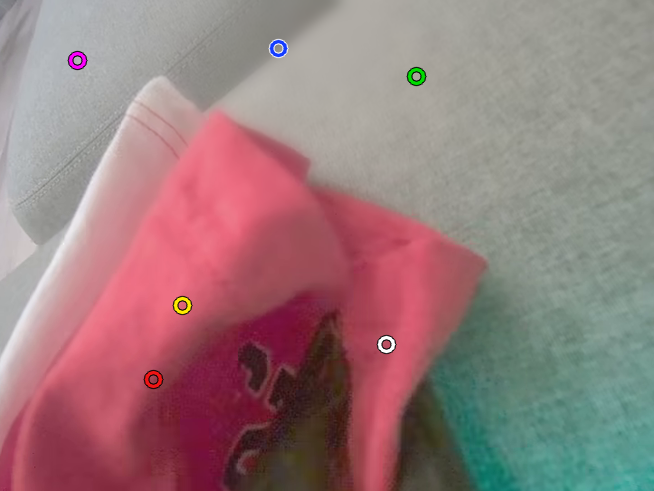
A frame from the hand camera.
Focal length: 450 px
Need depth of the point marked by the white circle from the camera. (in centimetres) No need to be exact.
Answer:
That's 8 centimetres.
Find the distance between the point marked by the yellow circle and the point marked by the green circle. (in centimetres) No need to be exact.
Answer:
Roughly 10 centimetres.
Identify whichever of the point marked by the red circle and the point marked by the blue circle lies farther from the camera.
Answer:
The point marked by the blue circle is further away.
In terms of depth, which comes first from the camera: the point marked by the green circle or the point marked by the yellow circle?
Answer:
The nearer one is the point marked by the yellow circle.
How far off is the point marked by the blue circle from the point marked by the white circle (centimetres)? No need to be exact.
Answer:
Roughly 32 centimetres in a straight line.
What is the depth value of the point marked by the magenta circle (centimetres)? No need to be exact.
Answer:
I'd say 42 centimetres.
